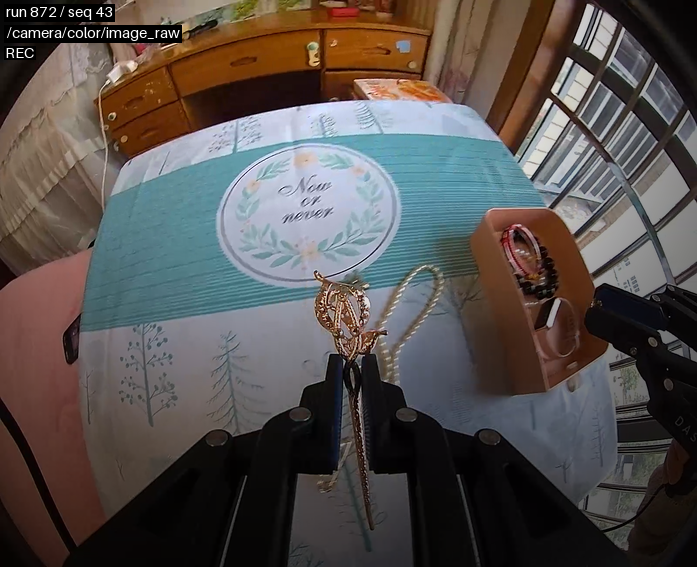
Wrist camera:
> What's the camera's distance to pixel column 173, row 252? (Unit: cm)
25.3
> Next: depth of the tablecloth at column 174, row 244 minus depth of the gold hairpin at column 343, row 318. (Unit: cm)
13.2
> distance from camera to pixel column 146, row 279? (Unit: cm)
24.2
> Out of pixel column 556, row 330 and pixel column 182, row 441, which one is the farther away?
pixel column 556, row 330
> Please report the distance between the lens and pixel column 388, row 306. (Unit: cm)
23.7
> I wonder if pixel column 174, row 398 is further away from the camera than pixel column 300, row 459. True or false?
True.
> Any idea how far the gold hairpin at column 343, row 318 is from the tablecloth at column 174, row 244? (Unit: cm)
24.7
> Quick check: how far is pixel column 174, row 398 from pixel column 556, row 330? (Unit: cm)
39.5
